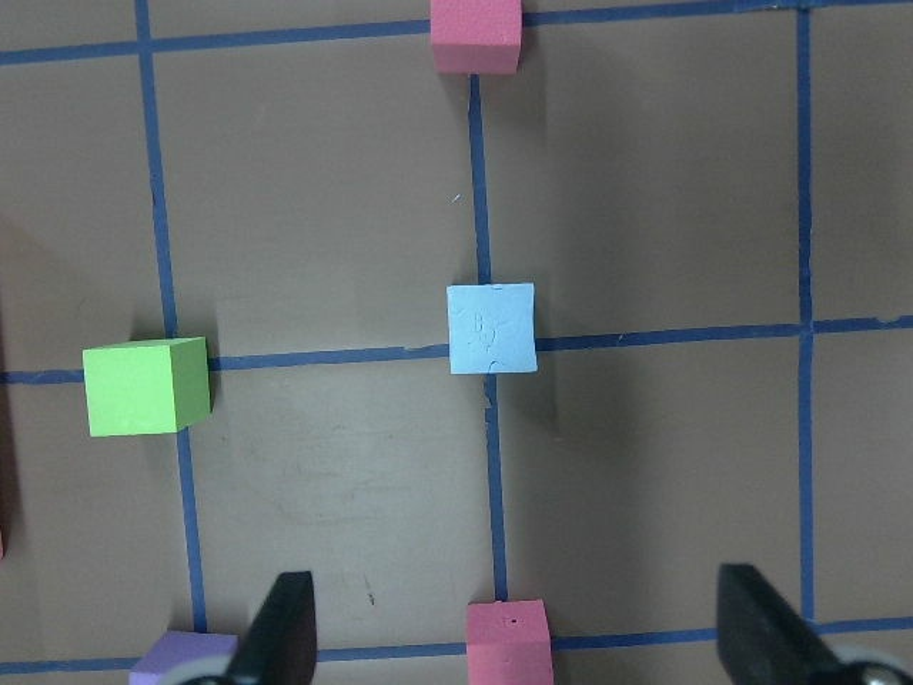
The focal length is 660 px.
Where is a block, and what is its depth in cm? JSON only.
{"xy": [147, 386], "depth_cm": 44.7}
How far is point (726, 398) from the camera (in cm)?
50.3
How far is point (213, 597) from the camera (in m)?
0.522
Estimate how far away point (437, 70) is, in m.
0.483
